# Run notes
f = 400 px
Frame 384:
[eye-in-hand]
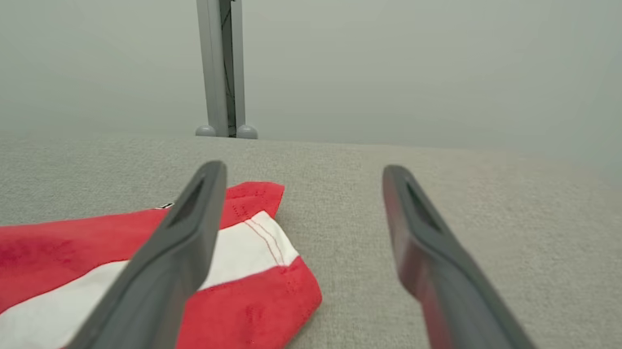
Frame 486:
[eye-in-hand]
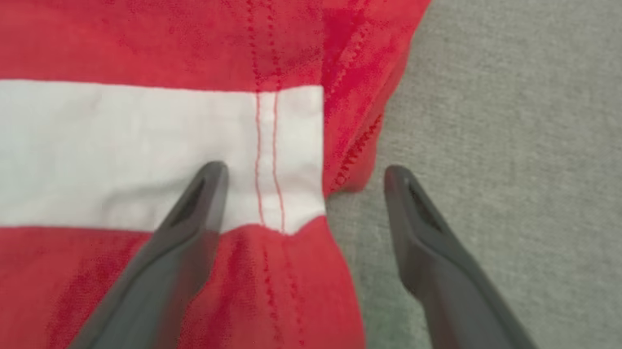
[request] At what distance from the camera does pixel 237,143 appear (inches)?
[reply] Around 4.5in
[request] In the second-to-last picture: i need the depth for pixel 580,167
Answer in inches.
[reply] Around 17.0in
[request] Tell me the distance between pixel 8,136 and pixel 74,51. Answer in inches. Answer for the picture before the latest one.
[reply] Around 12.4in
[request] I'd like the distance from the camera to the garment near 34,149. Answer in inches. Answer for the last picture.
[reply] Around 4.5in
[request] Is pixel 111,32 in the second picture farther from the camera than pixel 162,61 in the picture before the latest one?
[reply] No
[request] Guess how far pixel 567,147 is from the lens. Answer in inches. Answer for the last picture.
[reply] Around 5.2in
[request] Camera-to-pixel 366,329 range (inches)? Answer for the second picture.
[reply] Around 4.2in
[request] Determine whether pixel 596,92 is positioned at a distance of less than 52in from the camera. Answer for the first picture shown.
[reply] Yes
